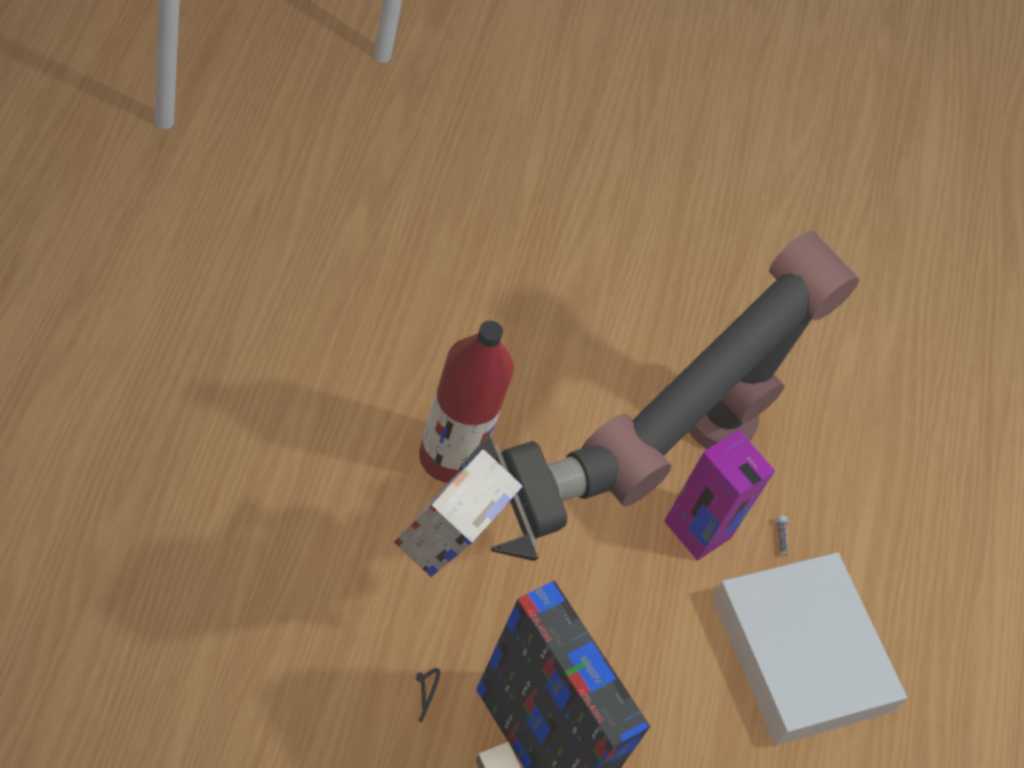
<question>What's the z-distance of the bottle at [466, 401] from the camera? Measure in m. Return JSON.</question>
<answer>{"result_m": 2.16}</answer>
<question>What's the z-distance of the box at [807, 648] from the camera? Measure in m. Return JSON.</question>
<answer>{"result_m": 2.24}</answer>
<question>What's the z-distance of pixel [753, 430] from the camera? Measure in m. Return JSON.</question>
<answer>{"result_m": 2.44}</answer>
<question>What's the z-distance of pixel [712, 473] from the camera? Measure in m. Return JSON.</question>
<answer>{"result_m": 2.21}</answer>
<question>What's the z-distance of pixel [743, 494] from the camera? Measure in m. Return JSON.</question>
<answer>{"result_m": 2.20}</answer>
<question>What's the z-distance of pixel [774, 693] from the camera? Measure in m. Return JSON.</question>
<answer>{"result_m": 2.20}</answer>
